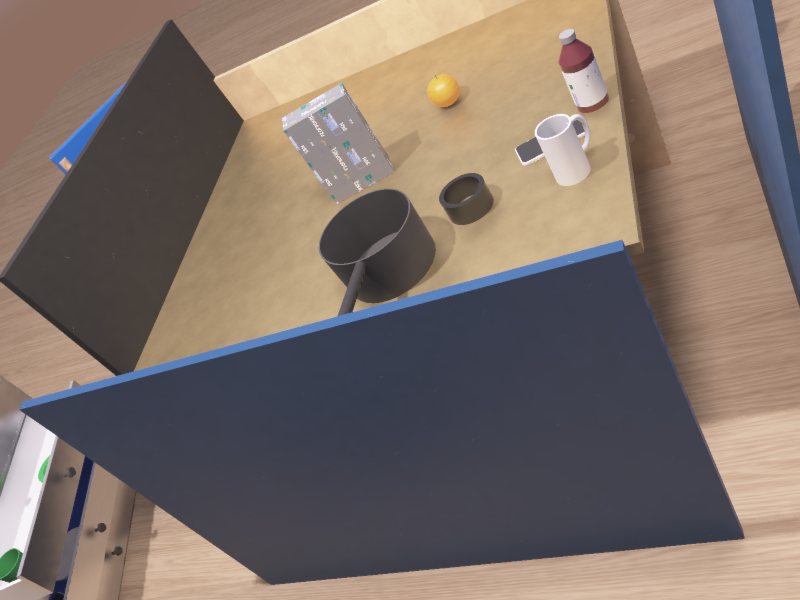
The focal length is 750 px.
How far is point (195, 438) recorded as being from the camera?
4.776ft

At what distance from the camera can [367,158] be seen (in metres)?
1.69

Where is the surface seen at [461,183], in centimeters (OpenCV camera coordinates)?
(12.3, -23.3, 150.6)

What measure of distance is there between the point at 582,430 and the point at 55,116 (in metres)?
5.99

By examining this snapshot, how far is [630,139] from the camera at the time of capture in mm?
2246

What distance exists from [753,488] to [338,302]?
0.93 meters

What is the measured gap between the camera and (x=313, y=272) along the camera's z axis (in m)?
1.62

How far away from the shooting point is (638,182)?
2.31 metres

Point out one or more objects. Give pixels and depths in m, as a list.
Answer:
- mug [564, 148]: 1.341 m
- pot [369, 235]: 1.559 m

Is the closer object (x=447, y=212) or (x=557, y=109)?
(x=447, y=212)

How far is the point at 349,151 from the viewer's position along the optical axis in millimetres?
1676

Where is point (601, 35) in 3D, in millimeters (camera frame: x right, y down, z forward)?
(450, -591, 1684)

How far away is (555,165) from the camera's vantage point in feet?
4.51

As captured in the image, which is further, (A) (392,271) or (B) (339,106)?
(B) (339,106)

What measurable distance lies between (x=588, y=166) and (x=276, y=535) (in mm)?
1075

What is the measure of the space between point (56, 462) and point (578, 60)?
1.63 m

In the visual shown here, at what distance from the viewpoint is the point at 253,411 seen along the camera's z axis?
4.458 feet
